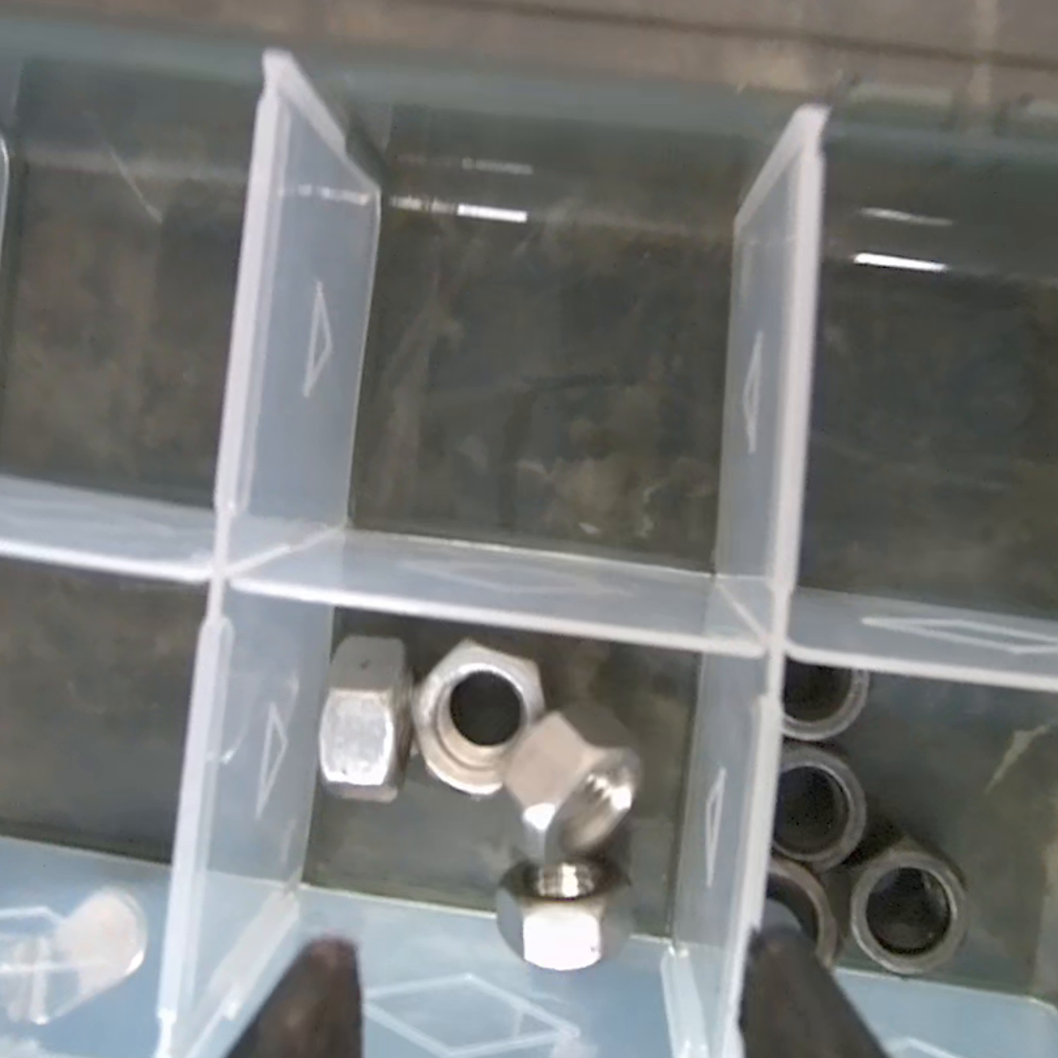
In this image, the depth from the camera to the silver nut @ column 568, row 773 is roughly 0.148 metres.
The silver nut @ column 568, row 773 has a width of 0.022 metres.
